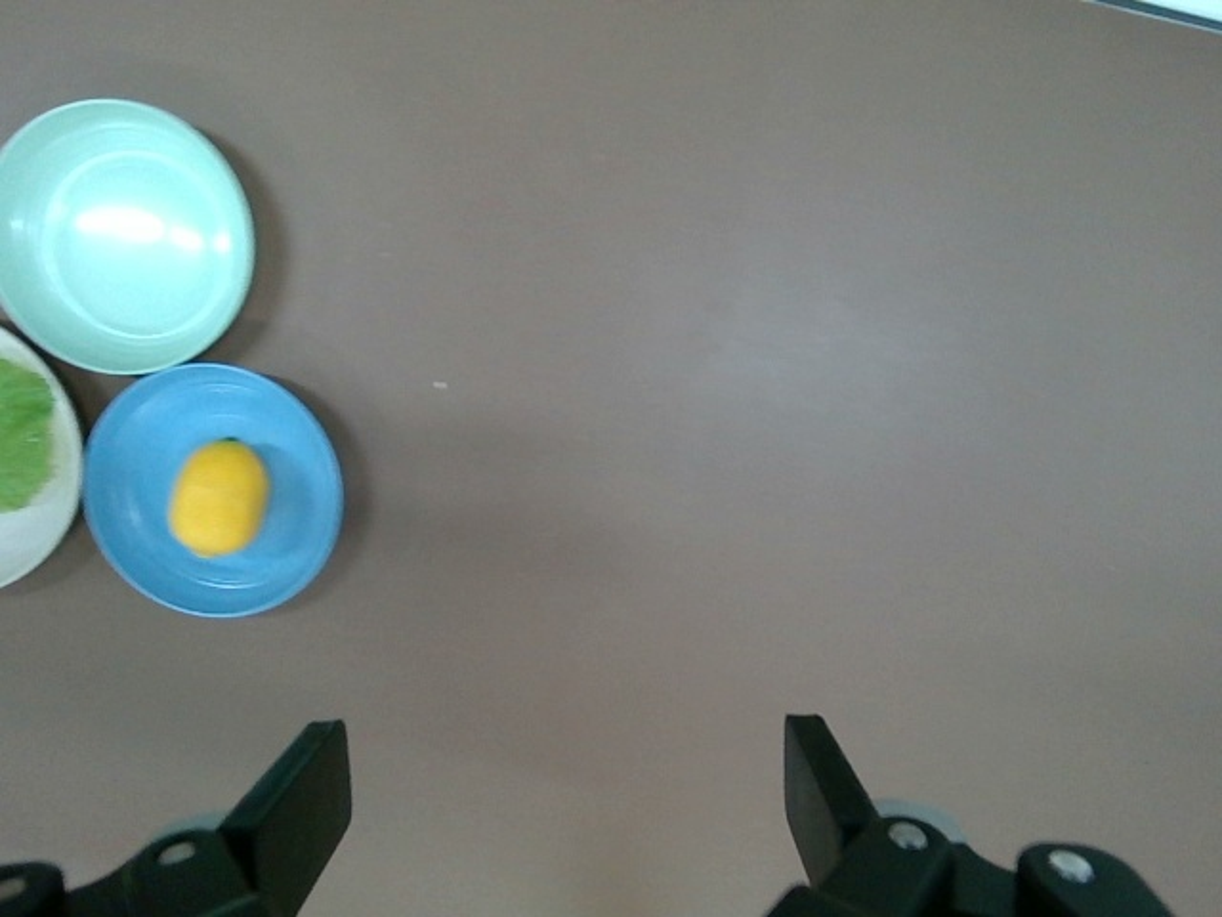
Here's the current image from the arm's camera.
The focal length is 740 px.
measured distance the lemon at <216, 499> to the blue plate at <296, 547> (inches) ... 3.0
